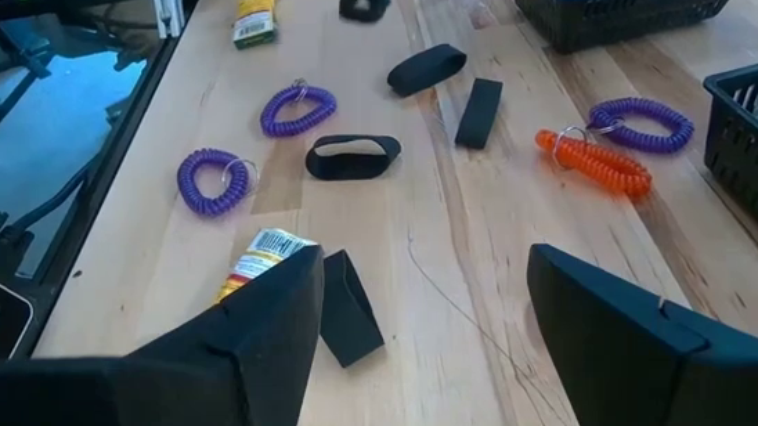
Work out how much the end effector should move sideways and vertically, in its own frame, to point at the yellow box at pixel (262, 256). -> Left 7.6 cm, down 5.8 cm
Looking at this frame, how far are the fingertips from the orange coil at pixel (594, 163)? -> Approximately 17.3 cm
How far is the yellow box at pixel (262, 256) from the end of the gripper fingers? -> Approximately 13.9 cm
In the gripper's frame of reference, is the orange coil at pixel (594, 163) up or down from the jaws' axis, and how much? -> Down 2.1 cm
